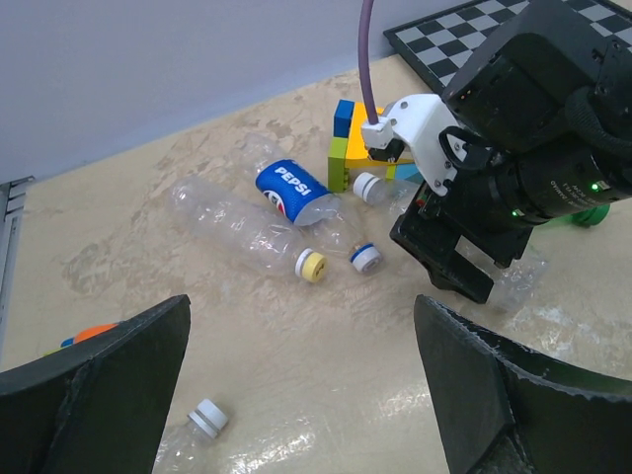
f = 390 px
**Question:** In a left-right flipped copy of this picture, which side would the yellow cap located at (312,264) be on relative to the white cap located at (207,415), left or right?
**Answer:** left

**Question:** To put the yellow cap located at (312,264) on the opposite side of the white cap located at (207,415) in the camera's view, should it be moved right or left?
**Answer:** left

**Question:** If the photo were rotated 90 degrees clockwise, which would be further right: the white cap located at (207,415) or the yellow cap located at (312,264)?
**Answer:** the yellow cap

